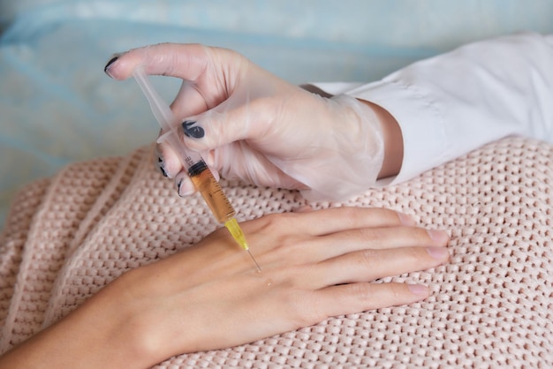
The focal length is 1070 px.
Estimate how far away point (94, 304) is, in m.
0.64
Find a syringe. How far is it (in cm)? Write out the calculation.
Position in the image: (193, 163)
Endpoints: (134, 70), (260, 271)
Size in pixels = sqrt((260 - 134)^2 + (271 - 70)^2) = 237 px
Actual size: about 14.5 cm
Depth = focal length * actual size / size in pixels = 1070 * 14.5 / 237 = 65.5 cm
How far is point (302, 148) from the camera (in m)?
0.69
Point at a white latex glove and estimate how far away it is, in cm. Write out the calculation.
Position in the image: (261, 123)
Endpoints: (110, 62), (378, 170)
Size in pixels = sqrt((378 - 110)^2 + (170 - 62)^2) = 289 px
Actual size: about 18.4 cm
Depth = focal length * actual size / size in pixels = 1070 * 18.4 / 289 = 68.1 cm
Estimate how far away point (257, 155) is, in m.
0.71
